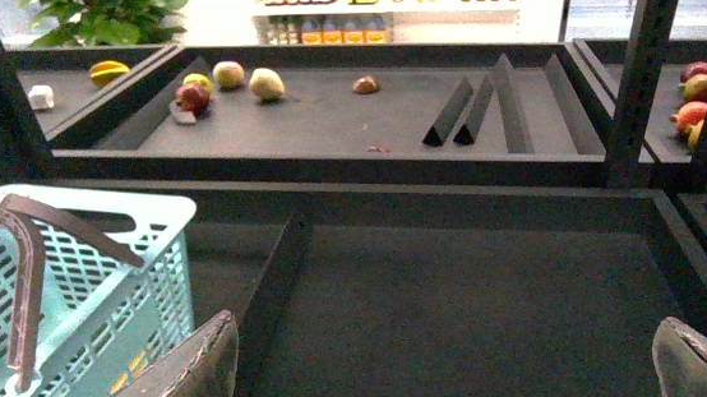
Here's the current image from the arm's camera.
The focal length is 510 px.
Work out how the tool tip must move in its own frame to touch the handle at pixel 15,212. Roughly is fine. Left: 267 mm, down: 94 mm and forward: 216 mm
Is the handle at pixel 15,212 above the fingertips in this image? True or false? True
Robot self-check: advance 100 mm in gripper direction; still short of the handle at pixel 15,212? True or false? True
